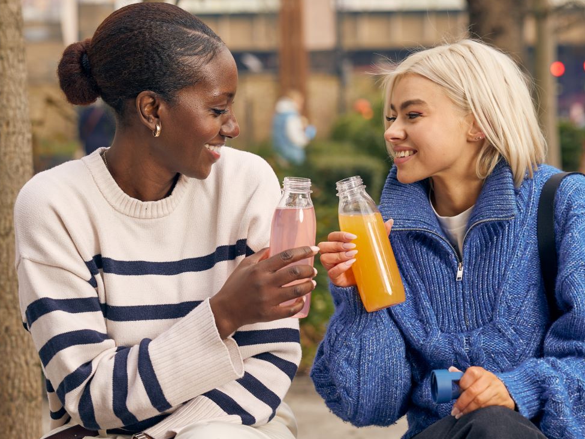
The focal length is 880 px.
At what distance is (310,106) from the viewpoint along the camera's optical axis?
2171 centimetres

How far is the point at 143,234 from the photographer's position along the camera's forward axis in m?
2.42

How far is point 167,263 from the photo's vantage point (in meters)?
2.42

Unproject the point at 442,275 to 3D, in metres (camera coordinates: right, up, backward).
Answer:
(0.43, -0.16, -2.52)

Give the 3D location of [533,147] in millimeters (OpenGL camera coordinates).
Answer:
(695, 208, -2534)

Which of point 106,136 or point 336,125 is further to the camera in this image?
point 336,125

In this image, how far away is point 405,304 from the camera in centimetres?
254

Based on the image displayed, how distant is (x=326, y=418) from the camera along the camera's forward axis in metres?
4.89

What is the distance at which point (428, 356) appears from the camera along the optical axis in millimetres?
2457

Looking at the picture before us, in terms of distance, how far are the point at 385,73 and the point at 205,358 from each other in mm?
1047

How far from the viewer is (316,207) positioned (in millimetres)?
7060

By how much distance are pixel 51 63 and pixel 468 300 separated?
21723 millimetres

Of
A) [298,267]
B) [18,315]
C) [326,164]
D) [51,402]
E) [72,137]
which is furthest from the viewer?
[72,137]

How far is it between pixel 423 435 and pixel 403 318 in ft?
1.22

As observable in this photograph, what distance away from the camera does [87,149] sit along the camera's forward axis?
10.7m

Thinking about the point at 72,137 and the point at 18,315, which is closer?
the point at 18,315

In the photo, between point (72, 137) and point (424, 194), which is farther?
point (72, 137)

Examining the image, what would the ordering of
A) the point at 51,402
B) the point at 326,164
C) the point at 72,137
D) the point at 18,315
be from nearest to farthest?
the point at 51,402 < the point at 18,315 < the point at 326,164 < the point at 72,137

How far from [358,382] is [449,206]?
0.60 meters

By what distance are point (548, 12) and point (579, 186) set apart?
5386mm

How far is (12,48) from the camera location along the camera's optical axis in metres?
3.25

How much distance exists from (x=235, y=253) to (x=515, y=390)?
84cm

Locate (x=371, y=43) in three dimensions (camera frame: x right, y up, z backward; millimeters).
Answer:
(3666, 8119, -40666)
